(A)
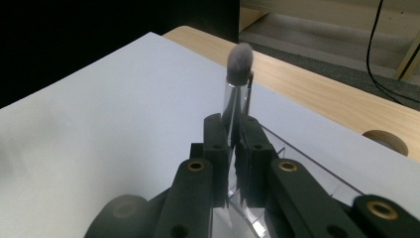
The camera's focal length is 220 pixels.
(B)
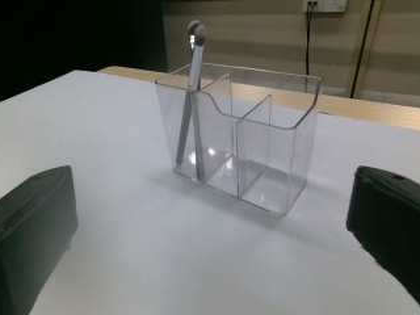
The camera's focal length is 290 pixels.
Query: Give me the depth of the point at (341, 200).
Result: 25.5 cm
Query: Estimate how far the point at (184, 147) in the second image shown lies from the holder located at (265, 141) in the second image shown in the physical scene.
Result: 8.8 cm
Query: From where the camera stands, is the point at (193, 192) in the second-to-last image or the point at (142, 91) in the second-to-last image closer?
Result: the point at (193, 192) in the second-to-last image
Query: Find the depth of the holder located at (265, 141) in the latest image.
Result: 21.1 cm
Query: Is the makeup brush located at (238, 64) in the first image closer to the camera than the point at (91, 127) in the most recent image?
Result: yes
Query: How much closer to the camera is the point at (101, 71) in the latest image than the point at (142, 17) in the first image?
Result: 18.7 cm
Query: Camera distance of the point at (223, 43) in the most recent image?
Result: 155.8 cm
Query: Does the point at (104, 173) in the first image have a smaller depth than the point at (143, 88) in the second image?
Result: yes
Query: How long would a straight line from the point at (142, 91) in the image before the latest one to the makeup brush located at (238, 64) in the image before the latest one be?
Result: 34.5 cm
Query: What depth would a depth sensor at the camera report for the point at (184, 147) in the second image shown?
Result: 27.1 cm
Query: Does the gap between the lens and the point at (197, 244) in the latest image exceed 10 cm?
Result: yes
